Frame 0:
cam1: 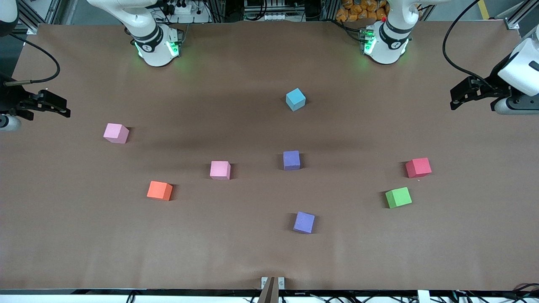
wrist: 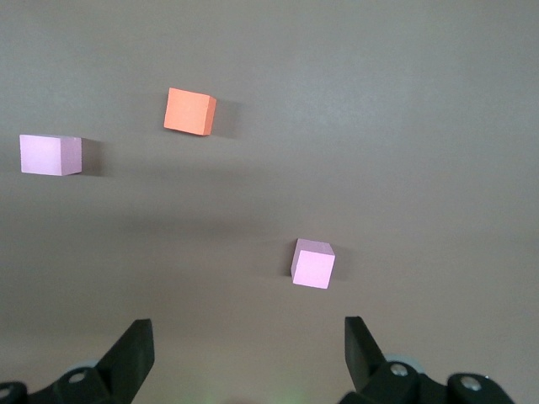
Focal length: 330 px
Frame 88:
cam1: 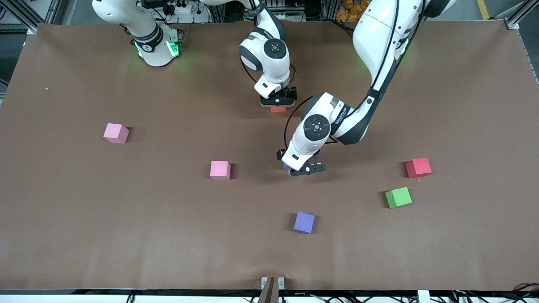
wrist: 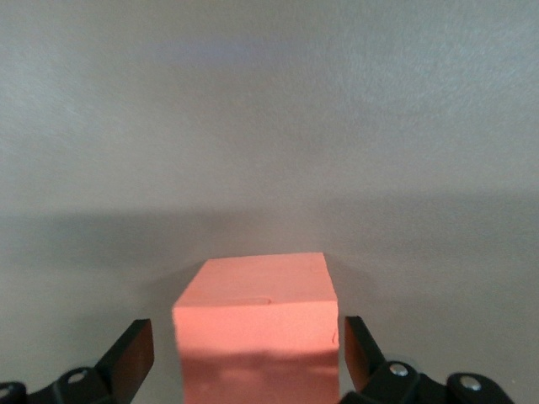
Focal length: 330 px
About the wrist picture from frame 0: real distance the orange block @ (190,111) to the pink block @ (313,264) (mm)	312
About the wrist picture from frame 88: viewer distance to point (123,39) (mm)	158
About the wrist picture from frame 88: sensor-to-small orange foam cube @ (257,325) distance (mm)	119
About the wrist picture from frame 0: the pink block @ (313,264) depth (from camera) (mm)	542
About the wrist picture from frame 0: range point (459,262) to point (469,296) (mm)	73
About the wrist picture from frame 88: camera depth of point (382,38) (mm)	154
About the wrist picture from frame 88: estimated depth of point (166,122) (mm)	164
